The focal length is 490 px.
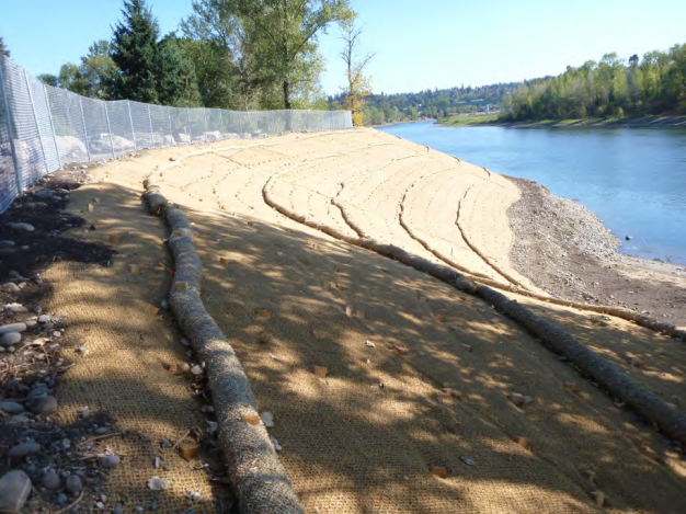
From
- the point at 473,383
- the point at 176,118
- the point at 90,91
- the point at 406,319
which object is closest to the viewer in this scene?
the point at 473,383

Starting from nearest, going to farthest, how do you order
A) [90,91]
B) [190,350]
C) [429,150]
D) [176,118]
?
1. [190,350]
2. [176,118]
3. [429,150]
4. [90,91]

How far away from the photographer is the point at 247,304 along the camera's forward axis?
15.7 feet

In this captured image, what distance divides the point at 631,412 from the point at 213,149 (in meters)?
18.7

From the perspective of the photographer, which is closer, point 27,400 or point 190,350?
point 27,400

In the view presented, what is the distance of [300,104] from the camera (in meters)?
49.7

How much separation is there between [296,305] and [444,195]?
22668 mm

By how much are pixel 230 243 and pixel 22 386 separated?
3.63 metres

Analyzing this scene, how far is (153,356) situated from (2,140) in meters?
5.89

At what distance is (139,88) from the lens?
102 feet

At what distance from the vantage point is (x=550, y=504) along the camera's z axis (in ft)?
10.9

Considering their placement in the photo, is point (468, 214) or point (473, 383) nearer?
point (473, 383)

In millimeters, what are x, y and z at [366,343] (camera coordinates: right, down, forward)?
(229, 842, 4734)

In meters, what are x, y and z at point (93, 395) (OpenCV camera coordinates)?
(-1.55, 0.86, 3.03)

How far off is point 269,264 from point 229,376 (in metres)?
2.85

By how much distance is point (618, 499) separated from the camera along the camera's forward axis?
11.9 feet

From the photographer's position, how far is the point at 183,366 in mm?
3549

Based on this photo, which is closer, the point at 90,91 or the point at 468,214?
the point at 468,214

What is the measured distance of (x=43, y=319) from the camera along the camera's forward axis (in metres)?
3.75

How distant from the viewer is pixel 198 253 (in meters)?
5.74

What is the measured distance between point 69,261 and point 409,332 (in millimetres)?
3573

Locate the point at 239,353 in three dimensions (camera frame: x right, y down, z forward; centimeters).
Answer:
(-85, 79, 398)

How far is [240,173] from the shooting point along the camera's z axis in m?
18.2
